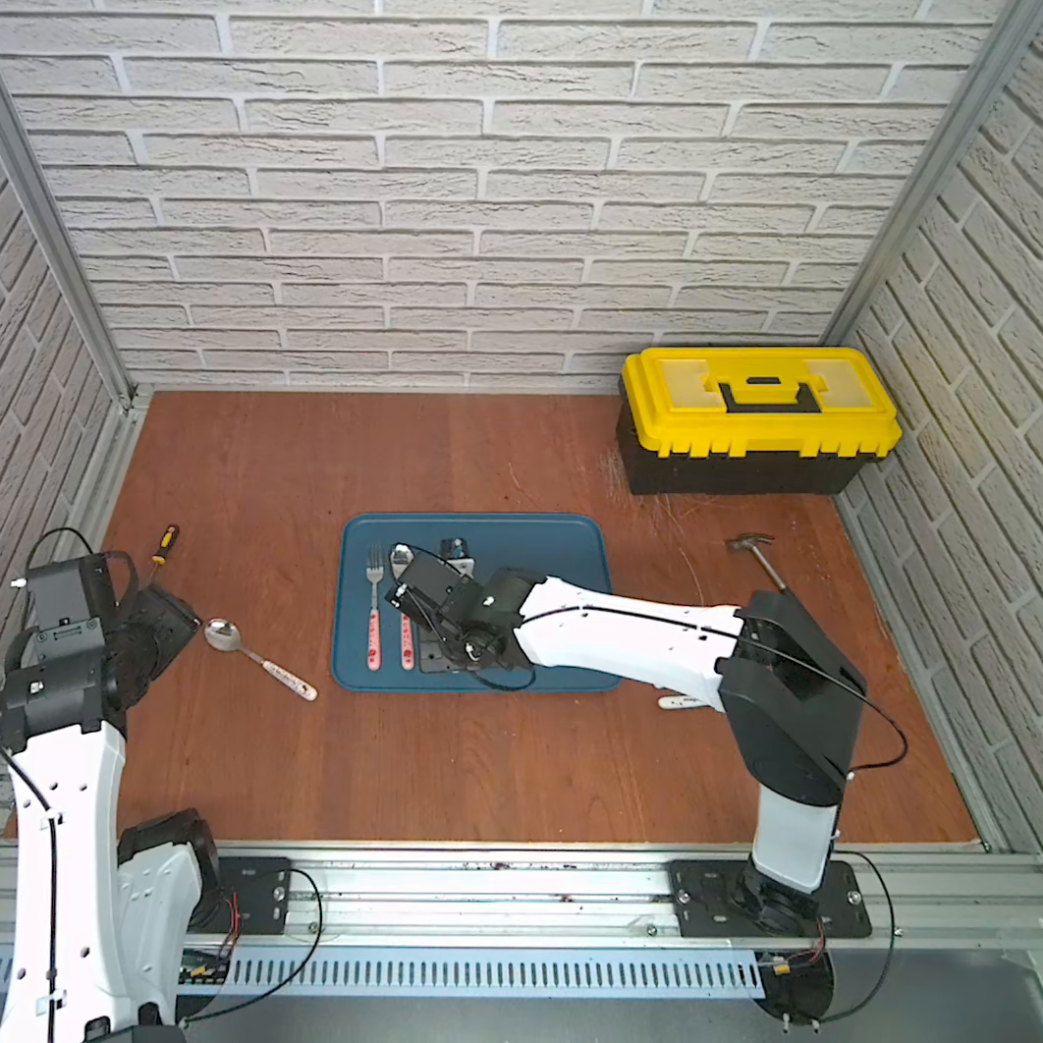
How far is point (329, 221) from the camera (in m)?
1.02
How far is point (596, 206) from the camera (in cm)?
99.9
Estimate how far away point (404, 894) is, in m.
0.78
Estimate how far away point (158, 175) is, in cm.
96.2
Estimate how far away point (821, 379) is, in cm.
101.6
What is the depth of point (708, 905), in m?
0.74
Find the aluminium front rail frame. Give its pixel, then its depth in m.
(457, 944), 0.739 m
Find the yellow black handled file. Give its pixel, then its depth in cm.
(171, 531), 103.5 cm
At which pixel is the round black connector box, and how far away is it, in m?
(795, 983), 0.721 m
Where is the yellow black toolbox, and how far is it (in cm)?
(688, 419), 97.6 cm
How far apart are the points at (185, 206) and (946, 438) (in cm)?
107.0
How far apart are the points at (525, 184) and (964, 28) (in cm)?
52.5
